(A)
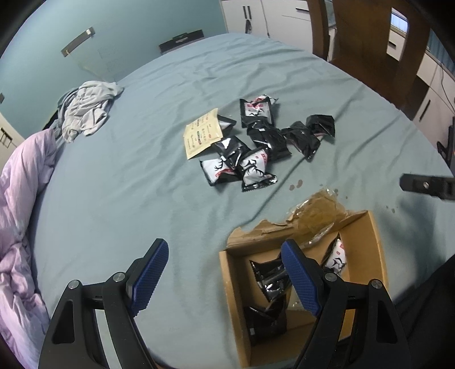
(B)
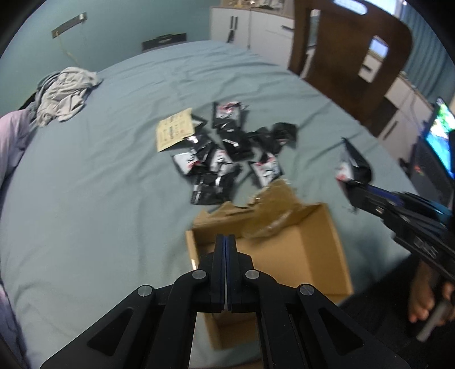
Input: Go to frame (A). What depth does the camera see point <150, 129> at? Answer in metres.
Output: About 0.366 m.
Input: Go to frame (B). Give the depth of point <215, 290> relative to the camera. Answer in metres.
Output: Roughly 0.071 m.
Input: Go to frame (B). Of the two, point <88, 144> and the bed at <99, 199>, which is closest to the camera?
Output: The bed at <99, 199> is nearer.
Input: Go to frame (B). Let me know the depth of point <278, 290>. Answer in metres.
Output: Point <278, 290> sits about 0.064 m away.
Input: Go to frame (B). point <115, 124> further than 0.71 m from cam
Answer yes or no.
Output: no
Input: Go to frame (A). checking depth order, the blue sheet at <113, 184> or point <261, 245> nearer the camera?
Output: Point <261, 245>, by the look of it.
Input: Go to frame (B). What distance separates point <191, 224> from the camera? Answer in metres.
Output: It's roughly 0.247 m from the lens.
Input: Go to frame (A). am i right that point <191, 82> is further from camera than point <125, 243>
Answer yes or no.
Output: yes
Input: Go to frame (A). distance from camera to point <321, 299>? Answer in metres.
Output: 0.059 m from the camera.
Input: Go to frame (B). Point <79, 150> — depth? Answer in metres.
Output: Depth: 0.298 m.
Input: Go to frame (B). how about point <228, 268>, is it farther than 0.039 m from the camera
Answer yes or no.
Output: yes
